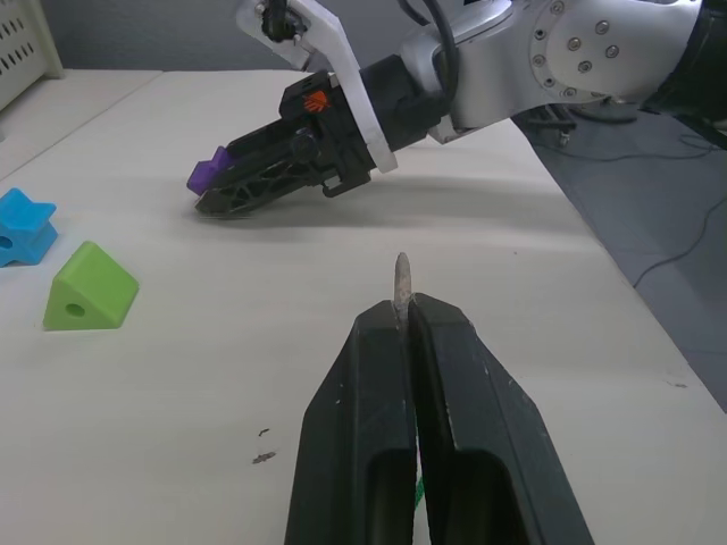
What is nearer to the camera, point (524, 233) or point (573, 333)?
point (573, 333)

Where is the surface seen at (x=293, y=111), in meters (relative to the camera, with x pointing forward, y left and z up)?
(0.241, 0.037, 0.086)

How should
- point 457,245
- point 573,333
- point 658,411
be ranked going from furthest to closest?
point 457,245, point 573,333, point 658,411

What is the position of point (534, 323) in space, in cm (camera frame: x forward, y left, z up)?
(20.2, -7.8, -2.3)

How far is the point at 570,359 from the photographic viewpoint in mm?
185

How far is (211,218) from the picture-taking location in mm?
273

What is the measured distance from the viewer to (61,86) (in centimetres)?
51.6

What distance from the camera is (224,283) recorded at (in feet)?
0.736

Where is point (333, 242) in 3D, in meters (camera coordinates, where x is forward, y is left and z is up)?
(0.251, 0.016, 0.016)

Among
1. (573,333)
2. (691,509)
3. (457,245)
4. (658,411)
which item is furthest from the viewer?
(457,245)

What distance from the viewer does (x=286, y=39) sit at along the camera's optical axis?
21.8 centimetres

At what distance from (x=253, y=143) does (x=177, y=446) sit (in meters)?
0.171

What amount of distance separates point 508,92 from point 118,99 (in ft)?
1.390

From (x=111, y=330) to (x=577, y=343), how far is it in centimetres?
20.4

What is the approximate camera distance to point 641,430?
15.8 cm

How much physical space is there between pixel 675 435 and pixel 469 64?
0.187 m

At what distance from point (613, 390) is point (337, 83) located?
0.191 m

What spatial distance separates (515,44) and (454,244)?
104mm

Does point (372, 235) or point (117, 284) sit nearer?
point (117, 284)

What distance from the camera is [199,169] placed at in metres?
0.269

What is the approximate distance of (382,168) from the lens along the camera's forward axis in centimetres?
24.6

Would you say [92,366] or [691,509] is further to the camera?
[92,366]

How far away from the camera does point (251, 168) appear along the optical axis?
24.6cm
